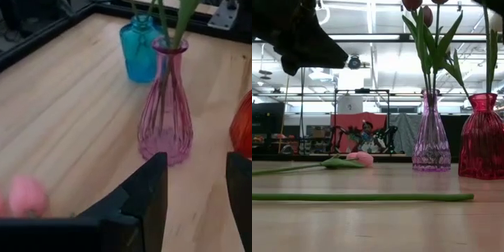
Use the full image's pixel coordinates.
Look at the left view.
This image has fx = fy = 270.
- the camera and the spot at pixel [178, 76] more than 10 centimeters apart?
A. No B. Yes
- B.
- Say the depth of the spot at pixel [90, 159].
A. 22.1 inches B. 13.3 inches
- B.
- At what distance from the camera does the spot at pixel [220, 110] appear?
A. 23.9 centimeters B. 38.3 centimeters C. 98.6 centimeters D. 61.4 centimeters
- B.
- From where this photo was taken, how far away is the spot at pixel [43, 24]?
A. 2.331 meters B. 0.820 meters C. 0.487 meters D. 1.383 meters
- A.
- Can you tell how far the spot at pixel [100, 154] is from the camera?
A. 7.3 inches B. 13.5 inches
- B.
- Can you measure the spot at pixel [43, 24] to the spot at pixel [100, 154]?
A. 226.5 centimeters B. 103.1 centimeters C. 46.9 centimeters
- A.
